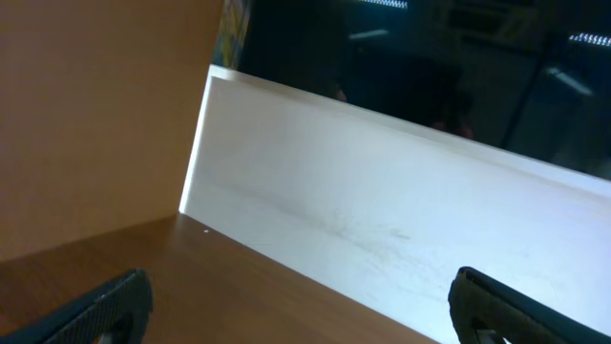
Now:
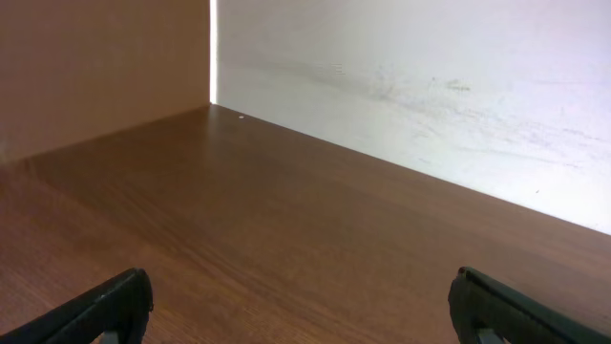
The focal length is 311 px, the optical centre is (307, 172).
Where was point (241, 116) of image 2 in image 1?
[206, 229]
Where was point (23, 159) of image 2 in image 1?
out of view
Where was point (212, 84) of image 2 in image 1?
[183, 196]
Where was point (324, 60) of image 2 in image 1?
[289, 194]
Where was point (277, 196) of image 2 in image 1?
[228, 330]
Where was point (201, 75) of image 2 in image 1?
[176, 187]
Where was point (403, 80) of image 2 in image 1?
[355, 222]
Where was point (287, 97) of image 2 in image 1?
[253, 219]
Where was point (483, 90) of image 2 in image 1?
[420, 241]
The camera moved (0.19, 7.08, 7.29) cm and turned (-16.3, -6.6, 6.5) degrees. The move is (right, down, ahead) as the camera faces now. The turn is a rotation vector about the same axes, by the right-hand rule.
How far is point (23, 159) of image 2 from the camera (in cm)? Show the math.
Match in image 1: out of view, so can't triangulate
Depth by eye ≈ 43.5 cm
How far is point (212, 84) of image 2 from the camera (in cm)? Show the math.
Match in image 1: (183, 196)
Lens distortion: small
Corrected for the turn = (183, 196) rotated by (16.3, 6.6, -6.5) degrees = (220, 119)
Parallax in y = 119 − 84 = 35 px
Pixels from centre = 119 − 172 = -53 px
Depth = (focal length × move down − pixels from centre × move ahead) ÷ parallax = (311 × 7.08 − (-53) × 7.29) ÷ 35 = (2201.88 − (-386.37)) ÷ 35 = 2588.25 ÷ 35 = 74.0 cm
